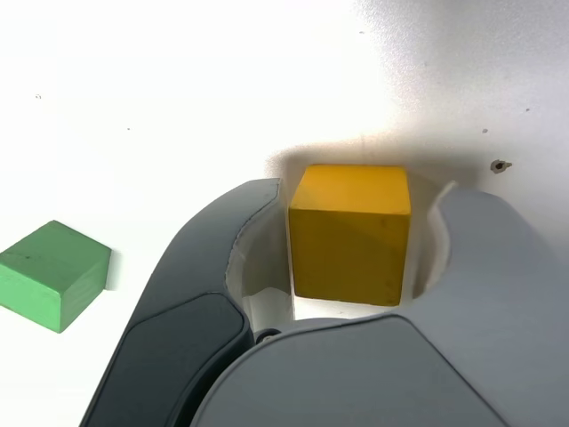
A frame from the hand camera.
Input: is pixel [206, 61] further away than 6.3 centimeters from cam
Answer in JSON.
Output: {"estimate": true}
